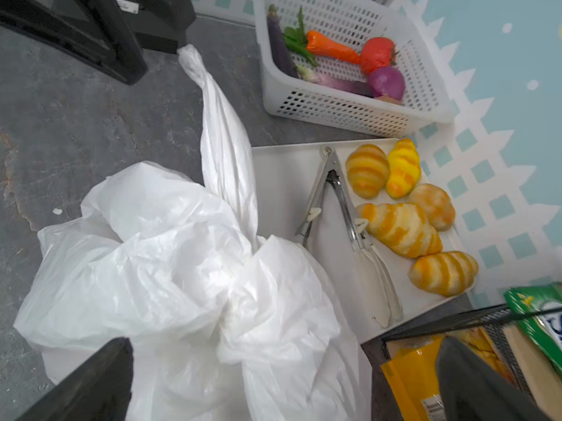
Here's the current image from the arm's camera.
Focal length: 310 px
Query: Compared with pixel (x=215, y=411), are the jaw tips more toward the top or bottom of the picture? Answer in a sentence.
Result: The jaw tips are closer to the top edge than pixel (x=215, y=411).
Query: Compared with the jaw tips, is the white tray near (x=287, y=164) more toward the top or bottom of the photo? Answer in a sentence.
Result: The white tray near (x=287, y=164) is closer to the top edge than the jaw tips.
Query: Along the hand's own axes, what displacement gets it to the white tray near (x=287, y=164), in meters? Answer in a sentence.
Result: You'd move 0.009 m to the right, 0.099 m down and 0.367 m forward.
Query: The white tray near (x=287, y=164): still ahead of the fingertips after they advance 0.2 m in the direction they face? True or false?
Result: true
